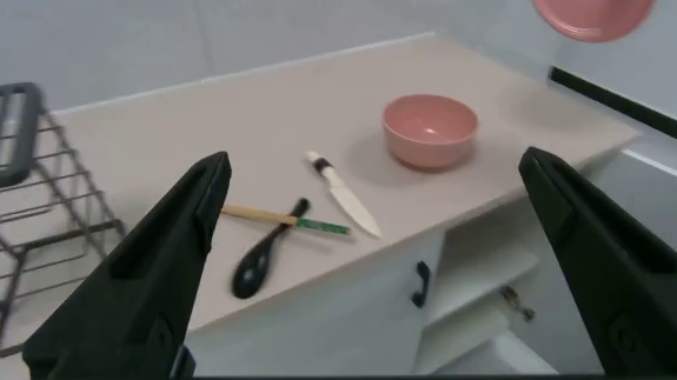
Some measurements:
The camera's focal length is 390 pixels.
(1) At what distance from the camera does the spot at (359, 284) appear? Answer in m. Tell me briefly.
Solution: The range from the camera to the spot at (359, 284) is 0.524 m.
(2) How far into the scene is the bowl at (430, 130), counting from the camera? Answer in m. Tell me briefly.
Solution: The bowl at (430, 130) has a depth from the camera of 0.649 m.
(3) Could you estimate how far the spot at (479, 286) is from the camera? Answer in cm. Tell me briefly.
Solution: The spot at (479, 286) appears at a camera distance of 85.4 cm.
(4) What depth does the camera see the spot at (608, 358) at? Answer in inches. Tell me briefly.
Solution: The spot at (608, 358) is at a depth of 3.4 in.
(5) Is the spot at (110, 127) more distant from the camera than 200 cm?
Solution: No
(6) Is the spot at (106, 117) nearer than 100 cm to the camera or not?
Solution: Yes
